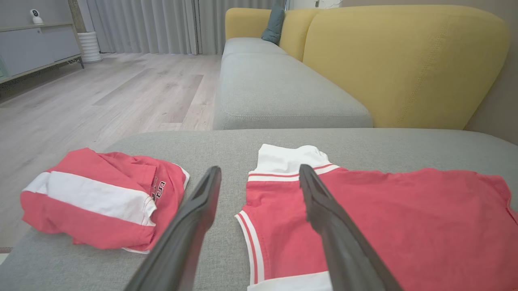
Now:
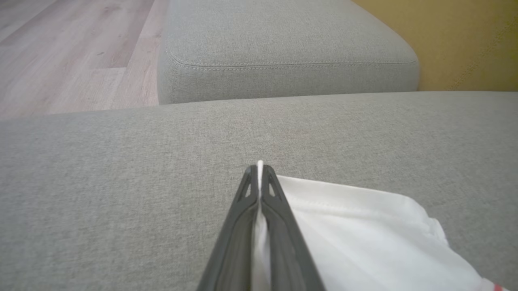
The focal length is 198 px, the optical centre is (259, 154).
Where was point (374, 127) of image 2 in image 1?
[314, 135]
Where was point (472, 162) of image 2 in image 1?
[352, 145]
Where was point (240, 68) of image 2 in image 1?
[259, 117]
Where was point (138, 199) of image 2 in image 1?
[224, 148]
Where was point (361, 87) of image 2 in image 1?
[329, 129]
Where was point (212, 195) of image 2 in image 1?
[247, 148]
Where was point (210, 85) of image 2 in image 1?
[243, 125]
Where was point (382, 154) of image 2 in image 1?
[312, 142]
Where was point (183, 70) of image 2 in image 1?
[231, 118]
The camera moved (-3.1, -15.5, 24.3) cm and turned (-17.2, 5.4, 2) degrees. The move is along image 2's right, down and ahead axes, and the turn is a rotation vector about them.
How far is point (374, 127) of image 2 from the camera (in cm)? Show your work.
Same point in image 1: (314, 135)
Lens distortion: small
Without the rotation = (314, 135) rotated by (17.2, -5.4, -2) degrees = (296, 71)
Shift in x = 296 − 374 = -78 px
Pixels from centre = 296 − 259 = 37 px
Depth = (focal length × move right − pixels from centre × move ahead) ÷ shift = (198 × (-3.1) − 37 × 24.3) ÷ (-78) = (-613.8 − 899.1) ÷ (-78) = -1512.9 ÷ (-78) = 19.4 cm
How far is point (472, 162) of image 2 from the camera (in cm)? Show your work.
Same point in image 1: (352, 145)
Lens distortion: too large to triangulate
Depth ≈ 16.4 cm
